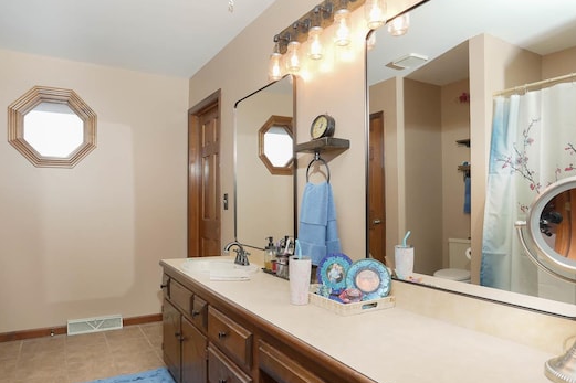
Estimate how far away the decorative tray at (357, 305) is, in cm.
149.1
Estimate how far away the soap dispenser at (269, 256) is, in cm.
238.7
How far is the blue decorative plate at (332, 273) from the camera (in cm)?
167.6
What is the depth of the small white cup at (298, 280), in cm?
158.9
